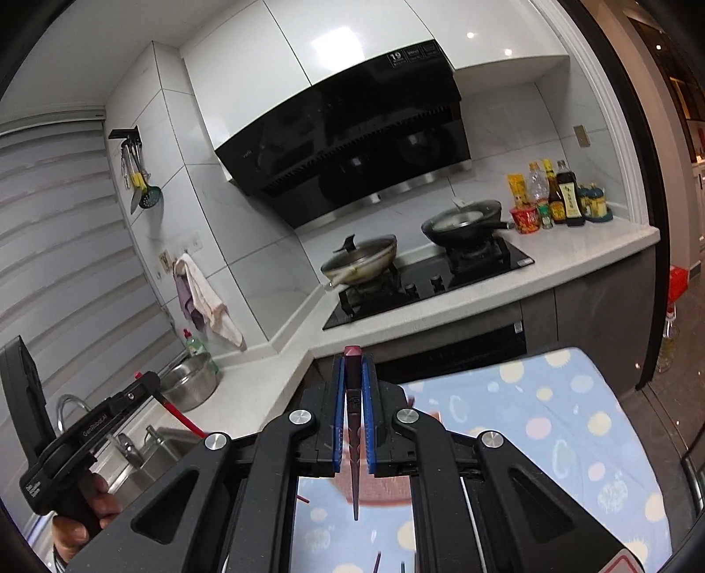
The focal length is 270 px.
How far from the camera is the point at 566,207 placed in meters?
0.80

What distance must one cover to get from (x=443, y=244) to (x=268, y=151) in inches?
28.82

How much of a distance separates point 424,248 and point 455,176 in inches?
14.88

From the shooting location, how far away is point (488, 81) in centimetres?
84.7

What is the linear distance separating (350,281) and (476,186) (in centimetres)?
73.6

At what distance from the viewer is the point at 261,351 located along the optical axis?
93.7 centimetres

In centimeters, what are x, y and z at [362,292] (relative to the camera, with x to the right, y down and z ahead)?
(3.4, -1.6, 107.9)

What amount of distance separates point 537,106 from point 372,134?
0.88m

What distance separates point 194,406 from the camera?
0.78 m

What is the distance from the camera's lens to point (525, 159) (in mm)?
980

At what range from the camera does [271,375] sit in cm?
80.0

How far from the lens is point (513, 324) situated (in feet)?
2.35

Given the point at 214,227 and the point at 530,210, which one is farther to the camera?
the point at 530,210

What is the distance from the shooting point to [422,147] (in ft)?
3.16

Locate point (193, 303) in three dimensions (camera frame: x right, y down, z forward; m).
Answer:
(-0.582, 0.026, 0.870)

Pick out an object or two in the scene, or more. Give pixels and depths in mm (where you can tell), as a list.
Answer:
- darker red chopstick [354,445]
- wall [170,209]: 804 mm
- pink tray [379,489]: 321 mm
- blue dotted cloth [551,441]: 300 mm

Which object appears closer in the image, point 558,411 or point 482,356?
point 558,411

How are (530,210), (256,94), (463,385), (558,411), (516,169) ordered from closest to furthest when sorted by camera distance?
(558,411)
(463,385)
(256,94)
(530,210)
(516,169)
